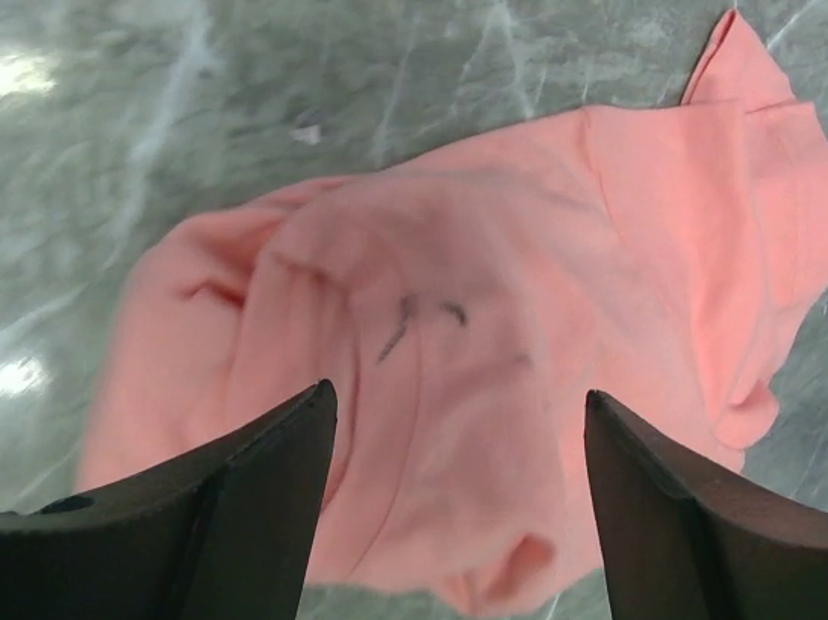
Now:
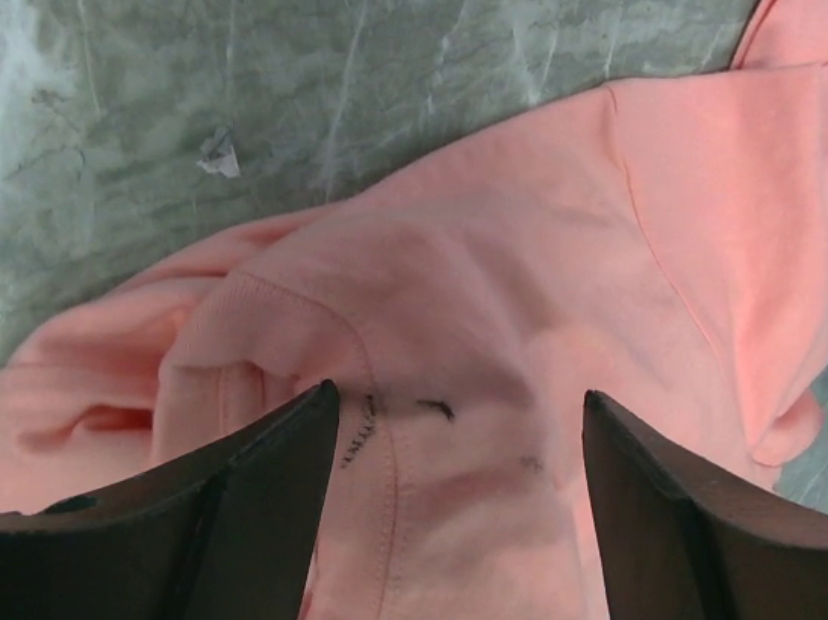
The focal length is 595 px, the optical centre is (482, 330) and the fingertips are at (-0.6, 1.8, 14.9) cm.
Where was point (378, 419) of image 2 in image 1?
[408, 322]
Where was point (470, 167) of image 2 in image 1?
[482, 154]
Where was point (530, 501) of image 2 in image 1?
[523, 391]
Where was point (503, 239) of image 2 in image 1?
[507, 206]
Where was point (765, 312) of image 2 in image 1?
[714, 295]
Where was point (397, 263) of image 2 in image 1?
[429, 210]
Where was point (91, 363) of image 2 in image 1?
[210, 253]
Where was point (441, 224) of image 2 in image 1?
[461, 189]
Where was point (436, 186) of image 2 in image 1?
[458, 165]
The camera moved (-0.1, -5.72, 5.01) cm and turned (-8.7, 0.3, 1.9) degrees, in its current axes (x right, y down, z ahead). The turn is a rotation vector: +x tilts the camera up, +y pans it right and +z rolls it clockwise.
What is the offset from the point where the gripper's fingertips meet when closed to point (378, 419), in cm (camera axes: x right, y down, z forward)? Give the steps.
In image 1: (408, 322)
Lens distortion: small
With the camera's turn undone = (408, 322) rotated by (8.7, -0.3, -1.9) degrees = (402, 233)
Parallax in y = 233 - 419 = -186 px
Pixels from centre = 233 - 330 = -97 px
Depth = (focal length * move down - pixels from centre * move ahead) / parallax = (595 * (-5.72) - (-97) * 5.01) / (-186) = (-3403.4 - (-485.97)) / (-186) = -2917.43 / (-186) = 15.7 cm
Right of the camera = (x - centre x) * depth / focal length = (378 - 482) * 15.7 / 595 = -2.7 cm
Down from the camera = (y - centre y) * depth / focal length = (419 - 330) * 15.7 / 595 = 2.3 cm
From the fingertips = (right, down, depth) - fingertips = (-2.7, 2.3, 15.7) - (-0.6, 1.8, 14.9) = (-2.1, 0.5, 0.8) cm
If I closed now, would that point be between the fingertips? maybe
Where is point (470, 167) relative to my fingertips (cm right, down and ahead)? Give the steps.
In image 1: (482, 154)
Lens distortion: small
With the camera's turn undone = (482, 154) rotated by (8.7, -0.3, -1.9) degrees = (471, 50)
Parallax in y = 50 - 167 = -117 px
Pixels from centre = 50 - 330 = -280 px
Depth = (focal length * move down - pixels from centre * move ahead) / parallax = (595 * (-5.72) - (-280) * 5.01) / (-117) = (-3403.4 - (-1402.8)) / (-117) = -2000.6 / (-117) = 17.1 cm
Right of the camera = (x - centre x) * depth / focal length = (470 - 482) * 17.1 / 595 = -0.3 cm
Down from the camera = (y - centre y) * depth / focal length = (167 - 330) * 17.1 / 595 = -4.7 cm
From the fingertips = (right, down, depth) - fingertips = (-0.3, -4.7, 17.1) - (-0.6, 1.8, 14.9) = (0.3, -6.5, 2.2) cm
If I closed now, would that point be between the fingertips? no
